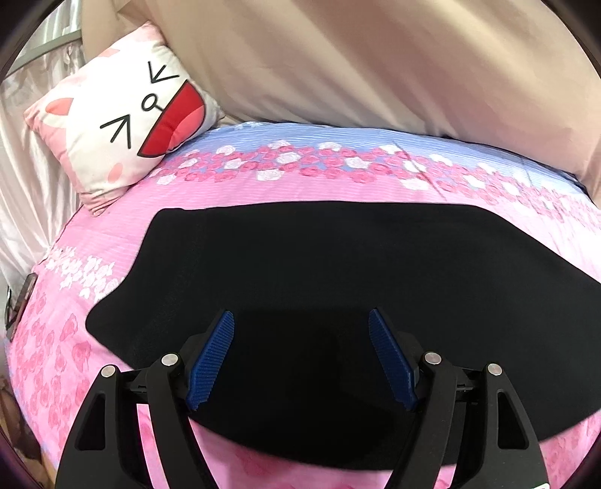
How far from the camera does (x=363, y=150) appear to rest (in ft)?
1.10

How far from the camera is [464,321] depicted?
0.366ft

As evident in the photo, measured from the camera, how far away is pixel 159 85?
0.29m

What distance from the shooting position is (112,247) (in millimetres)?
232

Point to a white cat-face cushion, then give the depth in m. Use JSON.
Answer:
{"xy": [128, 124], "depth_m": 0.276}

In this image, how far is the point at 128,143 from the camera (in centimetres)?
29.3

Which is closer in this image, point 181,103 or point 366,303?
point 366,303

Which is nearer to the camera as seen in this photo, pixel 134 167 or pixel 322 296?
pixel 322 296

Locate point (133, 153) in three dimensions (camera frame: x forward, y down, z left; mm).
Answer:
(313, -180, 305)

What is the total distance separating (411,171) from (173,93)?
1.451 feet

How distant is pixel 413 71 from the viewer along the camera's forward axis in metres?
0.25

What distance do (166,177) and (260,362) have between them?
359 mm

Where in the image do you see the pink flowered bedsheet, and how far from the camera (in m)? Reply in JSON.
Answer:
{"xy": [263, 188], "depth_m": 0.276}

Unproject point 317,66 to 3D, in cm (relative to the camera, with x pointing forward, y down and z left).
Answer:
(29.5, -30.9, -2.7)

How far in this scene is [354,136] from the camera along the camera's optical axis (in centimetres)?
37.2

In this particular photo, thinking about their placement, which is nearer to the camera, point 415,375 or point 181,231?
point 415,375

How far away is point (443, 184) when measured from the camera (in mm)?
263

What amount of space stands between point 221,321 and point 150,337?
0.08m

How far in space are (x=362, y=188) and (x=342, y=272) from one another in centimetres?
14.9
